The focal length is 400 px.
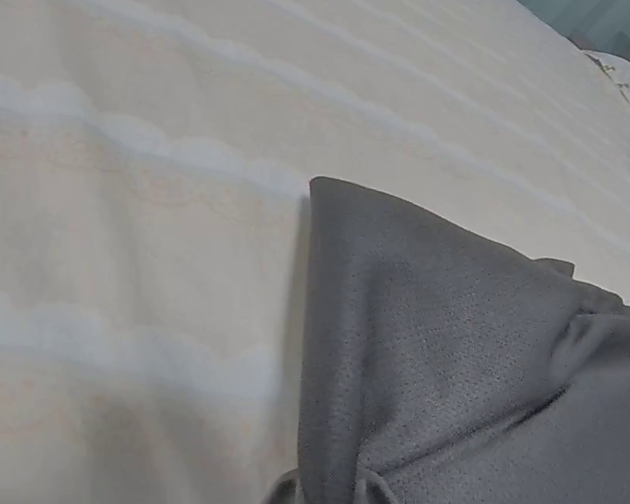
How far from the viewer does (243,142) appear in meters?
0.153

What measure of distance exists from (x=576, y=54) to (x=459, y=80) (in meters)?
1.102

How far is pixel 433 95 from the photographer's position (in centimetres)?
26.0

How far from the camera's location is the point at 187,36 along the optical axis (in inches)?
6.84

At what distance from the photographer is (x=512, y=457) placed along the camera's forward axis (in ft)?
0.426

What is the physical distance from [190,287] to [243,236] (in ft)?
0.086

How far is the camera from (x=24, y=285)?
3.53 inches

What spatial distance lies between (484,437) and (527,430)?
0.028 m

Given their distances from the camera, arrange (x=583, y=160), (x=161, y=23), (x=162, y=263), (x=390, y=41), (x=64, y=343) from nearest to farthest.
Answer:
(x=64, y=343) < (x=162, y=263) < (x=161, y=23) < (x=390, y=41) < (x=583, y=160)

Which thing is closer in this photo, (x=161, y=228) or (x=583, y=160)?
(x=161, y=228)

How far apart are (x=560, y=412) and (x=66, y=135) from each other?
0.226 metres

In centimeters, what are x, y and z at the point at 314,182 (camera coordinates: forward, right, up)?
(15.1, 0.0, 2.7)

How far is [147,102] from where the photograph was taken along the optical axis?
0.464ft

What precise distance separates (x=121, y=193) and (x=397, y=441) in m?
0.115

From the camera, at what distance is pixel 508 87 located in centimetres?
36.9

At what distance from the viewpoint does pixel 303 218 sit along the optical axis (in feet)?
0.481

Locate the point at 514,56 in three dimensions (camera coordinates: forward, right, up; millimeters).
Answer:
(474, 268, 269)

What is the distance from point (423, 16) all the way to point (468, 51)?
5.8 centimetres

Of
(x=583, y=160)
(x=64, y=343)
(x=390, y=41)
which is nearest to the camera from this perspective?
(x=64, y=343)

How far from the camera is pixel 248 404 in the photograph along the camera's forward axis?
101 millimetres

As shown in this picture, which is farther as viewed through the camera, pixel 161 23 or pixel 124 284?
pixel 161 23

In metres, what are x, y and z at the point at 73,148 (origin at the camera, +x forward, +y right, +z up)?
(0.117, -0.079, 0.034)

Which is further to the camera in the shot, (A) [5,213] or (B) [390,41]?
(B) [390,41]
